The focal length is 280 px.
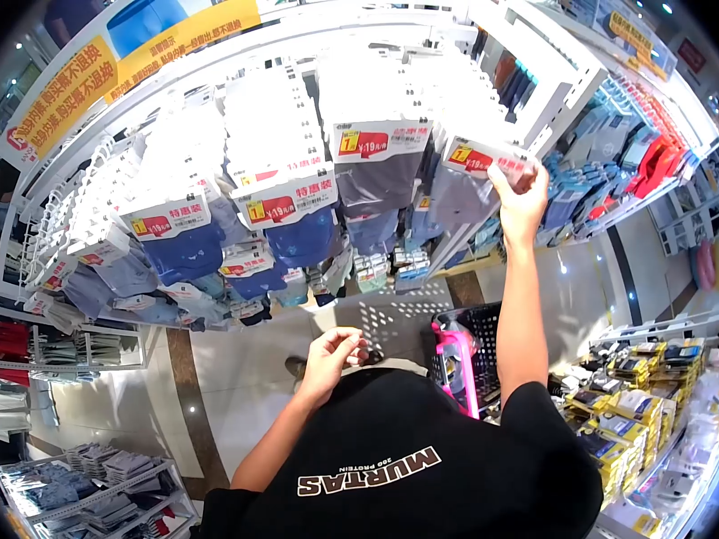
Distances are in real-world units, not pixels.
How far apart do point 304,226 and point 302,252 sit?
48 mm

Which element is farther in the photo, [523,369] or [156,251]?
[523,369]

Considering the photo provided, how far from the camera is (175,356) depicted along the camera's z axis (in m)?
1.630

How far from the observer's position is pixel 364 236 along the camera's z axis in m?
0.660

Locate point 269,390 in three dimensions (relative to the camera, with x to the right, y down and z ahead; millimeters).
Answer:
(-525, 693, 1426)

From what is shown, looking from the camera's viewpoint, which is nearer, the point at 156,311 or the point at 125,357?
the point at 156,311

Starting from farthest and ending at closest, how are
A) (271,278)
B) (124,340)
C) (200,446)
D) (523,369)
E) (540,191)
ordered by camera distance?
(124,340) > (200,446) > (271,278) > (523,369) > (540,191)

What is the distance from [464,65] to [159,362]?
92.55 inches

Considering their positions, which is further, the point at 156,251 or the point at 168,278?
the point at 168,278

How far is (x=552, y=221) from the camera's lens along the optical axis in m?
0.691

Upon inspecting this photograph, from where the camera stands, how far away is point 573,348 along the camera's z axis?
159.7cm

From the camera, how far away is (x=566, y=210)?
2.143 ft

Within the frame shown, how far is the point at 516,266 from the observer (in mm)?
355

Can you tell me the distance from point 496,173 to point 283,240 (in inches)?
12.41

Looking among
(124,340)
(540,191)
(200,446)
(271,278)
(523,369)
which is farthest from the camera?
(124,340)

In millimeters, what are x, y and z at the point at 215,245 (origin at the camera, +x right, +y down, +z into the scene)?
(-211, -38, 363)

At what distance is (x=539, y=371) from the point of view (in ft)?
1.145

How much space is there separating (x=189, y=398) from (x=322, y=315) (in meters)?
1.183

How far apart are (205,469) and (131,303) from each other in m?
1.738

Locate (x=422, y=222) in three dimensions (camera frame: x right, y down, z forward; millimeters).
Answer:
(150, -114, 637)

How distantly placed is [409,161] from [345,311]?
131.3cm

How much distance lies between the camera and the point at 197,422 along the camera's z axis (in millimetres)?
1491

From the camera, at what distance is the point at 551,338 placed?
165.0 centimetres
